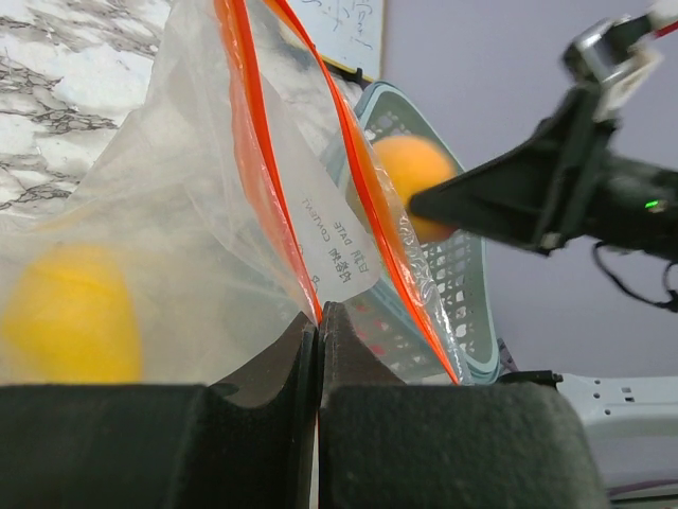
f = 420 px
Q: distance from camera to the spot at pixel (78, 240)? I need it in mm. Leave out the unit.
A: 312
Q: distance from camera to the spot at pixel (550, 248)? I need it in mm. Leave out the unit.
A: 257
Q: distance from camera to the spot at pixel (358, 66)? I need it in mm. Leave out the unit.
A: 795
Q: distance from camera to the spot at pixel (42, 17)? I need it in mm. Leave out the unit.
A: 364
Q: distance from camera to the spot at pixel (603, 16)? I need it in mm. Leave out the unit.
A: 638
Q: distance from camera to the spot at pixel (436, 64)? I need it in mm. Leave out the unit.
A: 804
